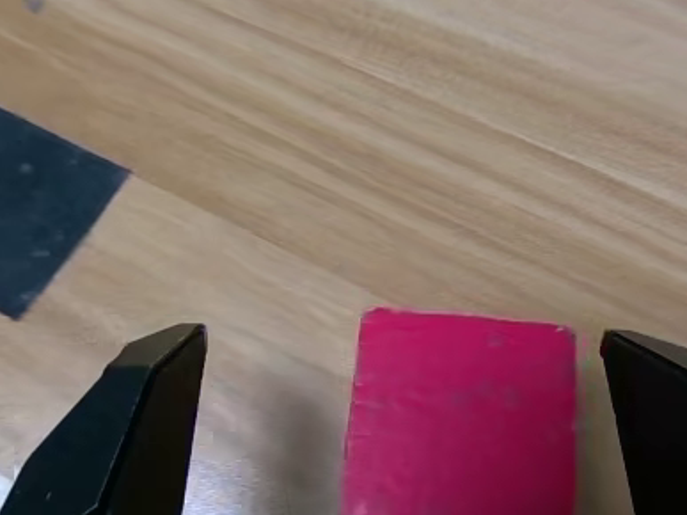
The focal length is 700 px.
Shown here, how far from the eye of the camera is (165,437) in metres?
0.102

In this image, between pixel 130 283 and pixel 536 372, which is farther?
pixel 130 283

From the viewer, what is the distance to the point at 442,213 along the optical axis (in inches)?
7.12

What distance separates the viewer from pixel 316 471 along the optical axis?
156 mm

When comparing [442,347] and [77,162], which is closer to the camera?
[442,347]

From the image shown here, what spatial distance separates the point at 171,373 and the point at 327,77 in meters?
0.124

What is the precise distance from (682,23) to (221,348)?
0.156m

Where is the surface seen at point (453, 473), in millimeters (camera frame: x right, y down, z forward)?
(20, 40, 126)

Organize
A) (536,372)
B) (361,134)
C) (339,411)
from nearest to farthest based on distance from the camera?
1. (536,372)
2. (339,411)
3. (361,134)

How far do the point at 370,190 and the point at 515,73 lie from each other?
0.054m

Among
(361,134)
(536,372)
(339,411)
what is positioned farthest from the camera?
(361,134)

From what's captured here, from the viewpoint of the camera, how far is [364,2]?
0.714ft

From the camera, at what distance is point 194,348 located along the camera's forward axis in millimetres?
118

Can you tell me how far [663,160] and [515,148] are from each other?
1.47 inches

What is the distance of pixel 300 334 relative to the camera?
6.72 inches

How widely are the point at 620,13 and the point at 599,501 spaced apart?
0.450 ft

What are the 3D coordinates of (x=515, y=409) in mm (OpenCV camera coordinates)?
(32, 29, 130)

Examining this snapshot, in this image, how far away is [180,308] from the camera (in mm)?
177

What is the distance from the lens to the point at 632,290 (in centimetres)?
16.6

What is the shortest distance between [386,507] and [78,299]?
0.330 feet

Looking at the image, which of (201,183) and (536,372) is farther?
(201,183)

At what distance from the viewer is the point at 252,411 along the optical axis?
163 millimetres

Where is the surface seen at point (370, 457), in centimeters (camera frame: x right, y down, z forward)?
(0.5, 3.7, 12.8)
